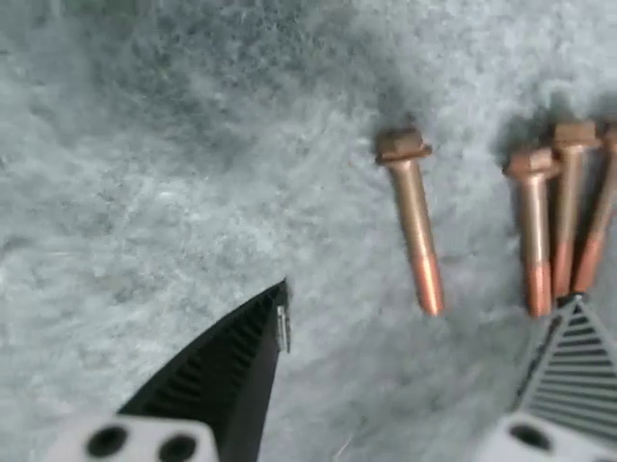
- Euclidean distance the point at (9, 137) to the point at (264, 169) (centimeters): 8.2
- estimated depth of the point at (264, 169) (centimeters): 15.8
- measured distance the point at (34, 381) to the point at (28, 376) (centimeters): 0.3
